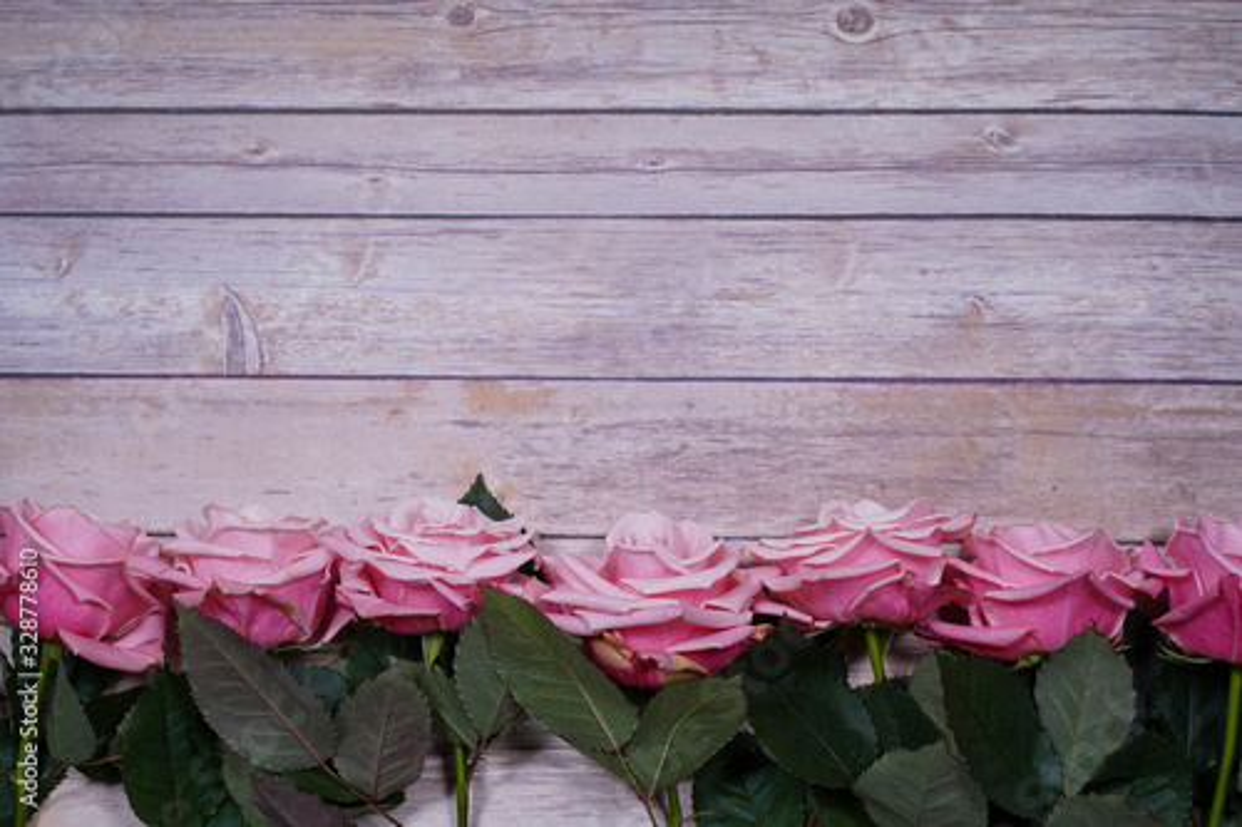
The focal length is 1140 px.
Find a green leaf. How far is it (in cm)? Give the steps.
Location: (999, 733)
Opposite edges: (957, 656), (1042, 815)
Apparent span = sqrt((1042 - 957)**2 + (815 - 656)**2) = 180 px
True span ~ 4.8 cm
Distance from the camera = focal length * true span / apparent span = 1140 * 4.8 / 180 = 30.4 cm
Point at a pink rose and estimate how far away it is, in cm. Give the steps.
Location: (654, 602)
Opposite edges: (537, 597), (766, 629)
Apparent span = sqrt((766 - 537)**2 + (629 - 597)**2) = 231 px
True span ~ 6.3 cm
Distance from the camera = focal length * true span / apparent span = 1140 * 6.3 / 231 = 31.1 cm
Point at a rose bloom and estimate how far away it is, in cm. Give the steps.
Location: (858, 564)
Opposite edges: (756, 604), (972, 525)
Apparent span = sqrt((972 - 756)**2 + (604 - 525)**2) = 230 px
True span ~ 6.5 cm
Distance from the camera = focal length * true span / apparent span = 1140 * 6.5 / 230 = 32.2 cm
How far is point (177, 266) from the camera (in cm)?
38.0
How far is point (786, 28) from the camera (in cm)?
39.0
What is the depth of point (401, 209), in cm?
38.2
